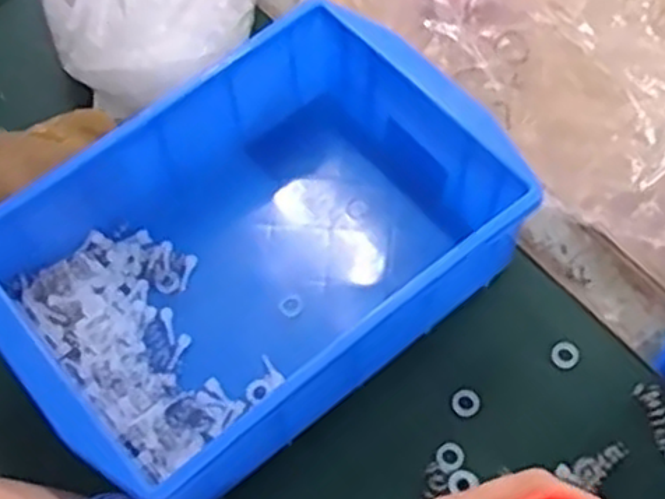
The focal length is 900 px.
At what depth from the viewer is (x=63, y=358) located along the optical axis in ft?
1.499

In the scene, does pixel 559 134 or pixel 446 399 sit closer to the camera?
pixel 446 399

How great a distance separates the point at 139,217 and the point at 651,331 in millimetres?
288

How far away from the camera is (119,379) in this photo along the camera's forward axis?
0.460 metres

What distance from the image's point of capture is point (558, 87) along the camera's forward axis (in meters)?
0.558

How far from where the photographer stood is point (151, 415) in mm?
446

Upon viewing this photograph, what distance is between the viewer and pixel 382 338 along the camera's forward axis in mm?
434

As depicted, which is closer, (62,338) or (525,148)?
(62,338)

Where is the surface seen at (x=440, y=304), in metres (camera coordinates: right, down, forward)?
(0.056, 0.028, 0.465)

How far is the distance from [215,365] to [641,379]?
0.718 ft

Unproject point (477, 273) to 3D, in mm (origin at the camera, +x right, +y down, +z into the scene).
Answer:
(75, 12, 468)

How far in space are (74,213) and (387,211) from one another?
172mm

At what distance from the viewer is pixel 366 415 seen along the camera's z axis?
0.459 m

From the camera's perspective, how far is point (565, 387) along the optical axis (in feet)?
1.521

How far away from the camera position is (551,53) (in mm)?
574

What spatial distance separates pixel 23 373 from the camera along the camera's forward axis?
0.409 metres

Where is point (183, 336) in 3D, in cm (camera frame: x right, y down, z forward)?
(-7.9, 4.6, 47.6)

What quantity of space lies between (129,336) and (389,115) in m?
0.190

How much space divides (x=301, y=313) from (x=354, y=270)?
0.125 feet

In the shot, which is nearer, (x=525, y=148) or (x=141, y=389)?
(x=141, y=389)

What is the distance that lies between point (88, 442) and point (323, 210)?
0.632 ft
